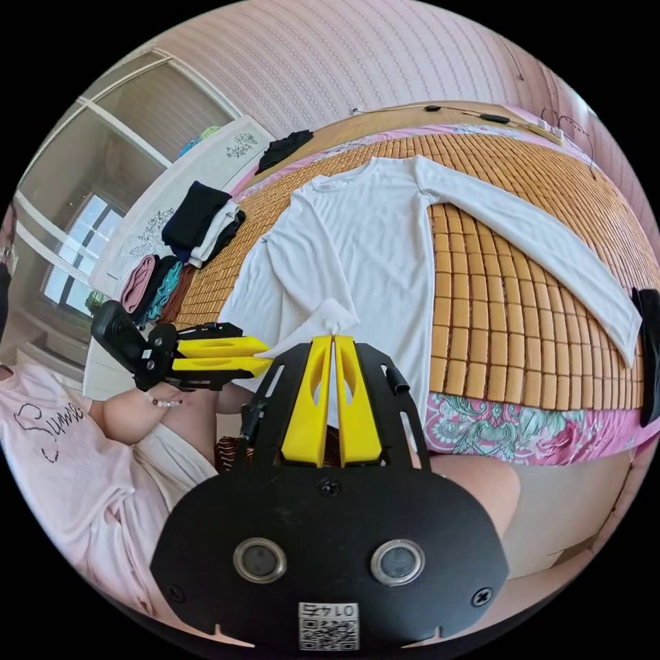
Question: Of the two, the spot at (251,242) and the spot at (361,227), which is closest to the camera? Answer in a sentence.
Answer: Between the spot at (251,242) and the spot at (361,227), the one closer to the camera is the spot at (361,227).

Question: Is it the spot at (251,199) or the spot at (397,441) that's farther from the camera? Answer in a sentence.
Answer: Of the spot at (251,199) and the spot at (397,441), the one with the larger depth is the spot at (251,199).

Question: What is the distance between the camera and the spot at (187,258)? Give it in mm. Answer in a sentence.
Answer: The photo places the spot at (187,258) at a depth of 751 mm.

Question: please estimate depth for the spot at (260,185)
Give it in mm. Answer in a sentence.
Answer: The spot at (260,185) sits 1016 mm from the camera.

